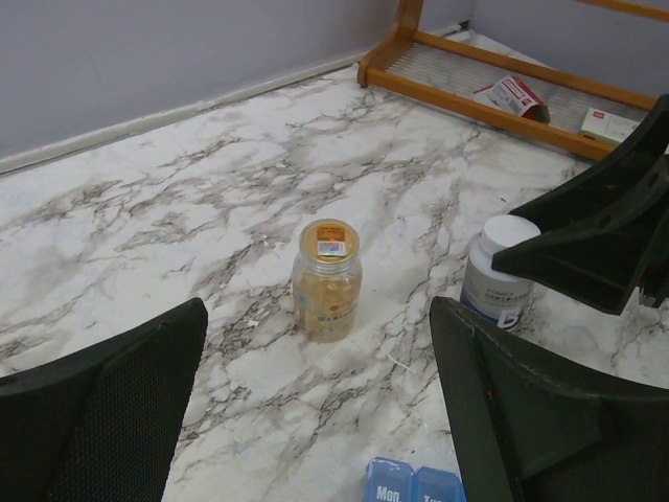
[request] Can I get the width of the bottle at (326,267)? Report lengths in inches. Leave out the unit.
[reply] 1.9
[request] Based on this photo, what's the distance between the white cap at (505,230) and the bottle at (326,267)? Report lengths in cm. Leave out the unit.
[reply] 12.9
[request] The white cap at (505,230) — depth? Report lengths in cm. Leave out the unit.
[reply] 28.6
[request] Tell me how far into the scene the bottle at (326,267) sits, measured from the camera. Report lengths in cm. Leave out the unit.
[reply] 25.9
